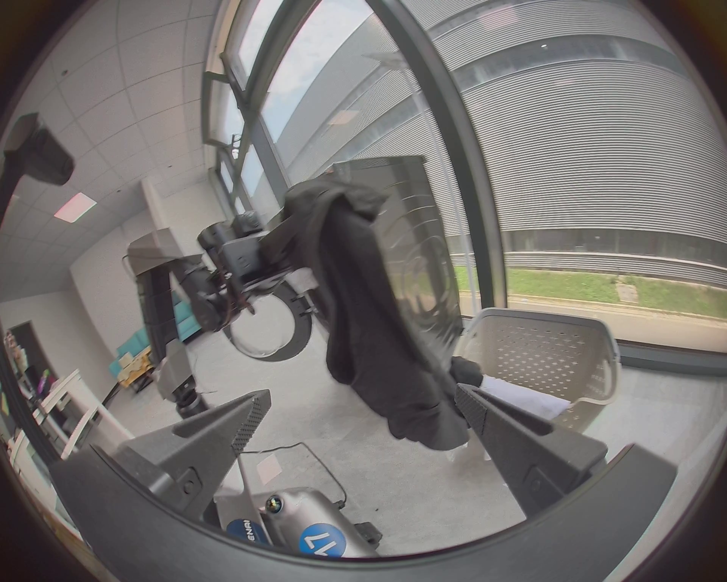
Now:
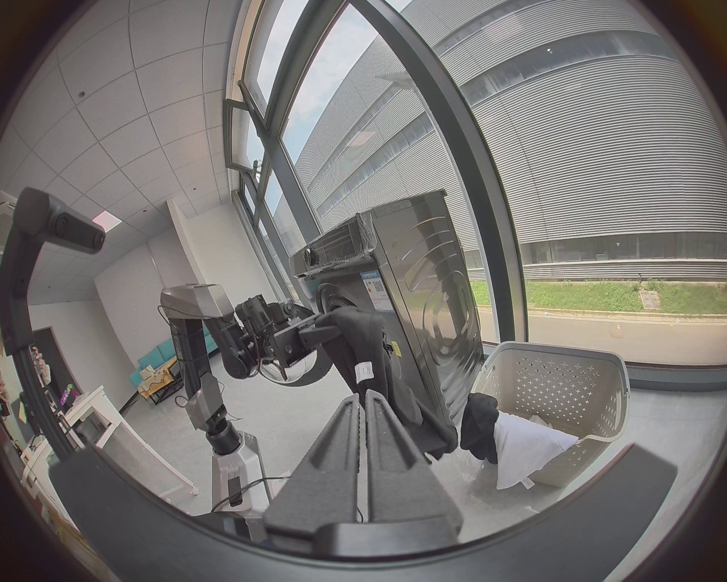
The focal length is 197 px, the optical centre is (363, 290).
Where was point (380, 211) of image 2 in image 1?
[357, 165]
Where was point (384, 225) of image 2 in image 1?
[360, 178]
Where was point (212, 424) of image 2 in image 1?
[179, 395]
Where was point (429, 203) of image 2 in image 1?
[407, 165]
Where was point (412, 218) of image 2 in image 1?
[389, 176]
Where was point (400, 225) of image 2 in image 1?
[378, 182]
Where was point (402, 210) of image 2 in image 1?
[379, 167]
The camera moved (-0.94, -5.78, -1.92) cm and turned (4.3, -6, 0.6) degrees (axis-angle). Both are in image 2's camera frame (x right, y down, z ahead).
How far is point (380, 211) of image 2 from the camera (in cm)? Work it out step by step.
In image 1: (357, 165)
Lens distortion: too large to triangulate
Depth by eye ≈ 40.1 cm
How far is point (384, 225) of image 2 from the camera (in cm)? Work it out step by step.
In image 1: (360, 178)
Lens distortion: too large to triangulate
Depth by eye ≈ 40.5 cm
